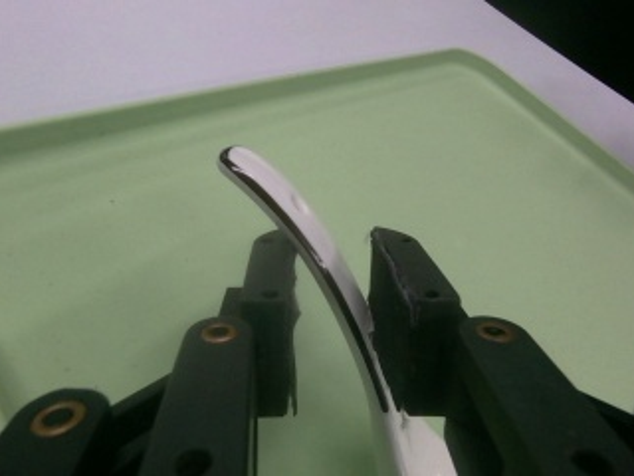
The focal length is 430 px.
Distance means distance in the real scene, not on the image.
### I want to know how far pixel <129, 429> is from pixel <319, 332>.
9.3 centimetres.

### From pixel <137, 306>, how far is pixel <444, 308>?
9.4 centimetres.

### Which one's nearer, pixel <137, 306> or pixel <129, 429>?
Pixel <129, 429>.

### What depth does the camera see pixel <319, 332> at?
14.9 centimetres.

### What's the depth of pixel <444, 308> in this frame?
7.5 centimetres.

### What's the camera depth reading for pixel <541, 163>?
30.1 centimetres.

